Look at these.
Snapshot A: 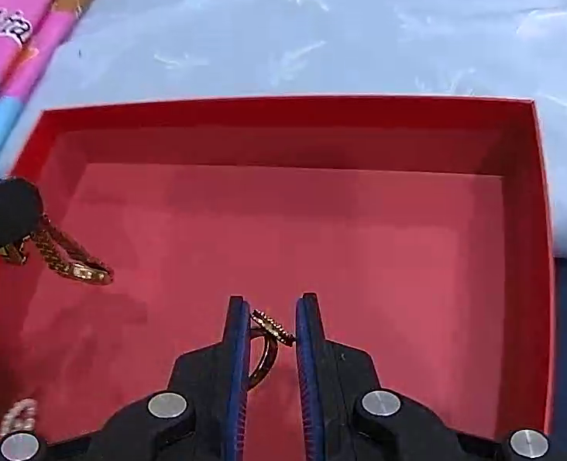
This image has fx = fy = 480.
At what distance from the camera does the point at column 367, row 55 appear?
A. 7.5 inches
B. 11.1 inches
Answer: B.
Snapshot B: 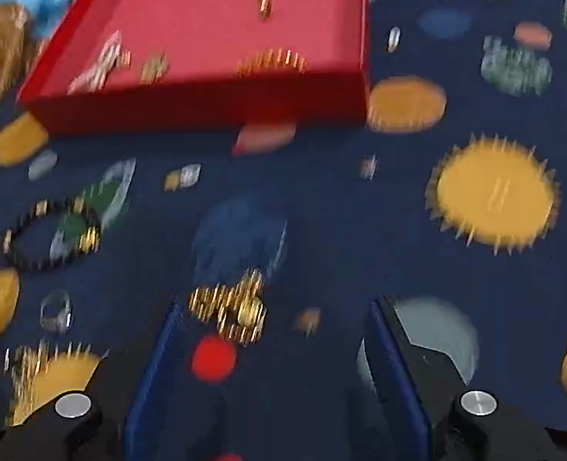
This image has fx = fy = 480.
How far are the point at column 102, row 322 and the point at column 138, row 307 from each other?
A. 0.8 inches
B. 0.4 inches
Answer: A.
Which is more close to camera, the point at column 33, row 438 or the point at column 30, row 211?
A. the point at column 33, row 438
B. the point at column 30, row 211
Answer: A.
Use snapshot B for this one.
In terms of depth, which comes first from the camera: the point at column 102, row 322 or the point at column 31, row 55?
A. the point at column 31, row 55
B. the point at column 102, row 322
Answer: B.
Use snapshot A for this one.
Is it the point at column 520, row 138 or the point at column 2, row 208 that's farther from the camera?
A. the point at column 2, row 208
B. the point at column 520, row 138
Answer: B.
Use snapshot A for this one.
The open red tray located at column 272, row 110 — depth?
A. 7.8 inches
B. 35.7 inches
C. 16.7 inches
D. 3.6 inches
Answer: A.
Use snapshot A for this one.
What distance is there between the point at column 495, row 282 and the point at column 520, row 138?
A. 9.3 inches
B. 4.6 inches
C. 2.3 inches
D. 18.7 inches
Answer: C.
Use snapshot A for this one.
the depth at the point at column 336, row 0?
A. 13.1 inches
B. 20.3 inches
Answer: A.
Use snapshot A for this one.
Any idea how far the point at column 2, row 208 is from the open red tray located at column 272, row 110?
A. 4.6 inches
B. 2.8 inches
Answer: A.
